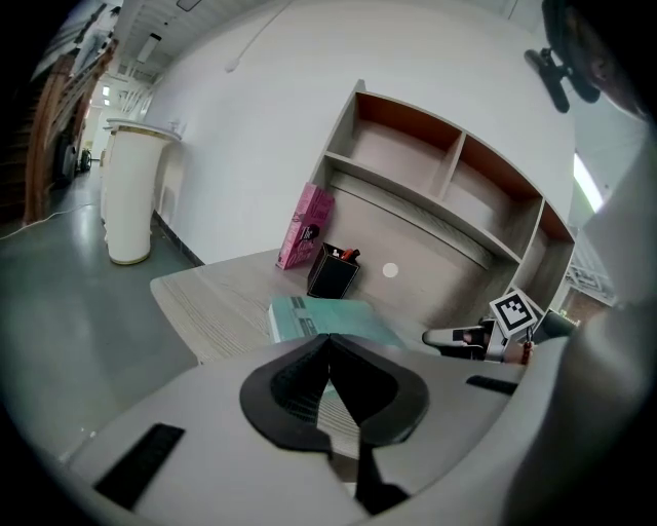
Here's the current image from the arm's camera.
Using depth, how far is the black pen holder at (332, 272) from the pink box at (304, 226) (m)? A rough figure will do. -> 0.15 metres.
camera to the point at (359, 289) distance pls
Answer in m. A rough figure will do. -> 0.53 metres.
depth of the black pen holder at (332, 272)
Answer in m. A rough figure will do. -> 0.35 metres.
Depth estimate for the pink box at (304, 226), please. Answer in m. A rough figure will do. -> 0.41 metres.
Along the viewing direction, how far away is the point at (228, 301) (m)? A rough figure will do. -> 0.25 metres.
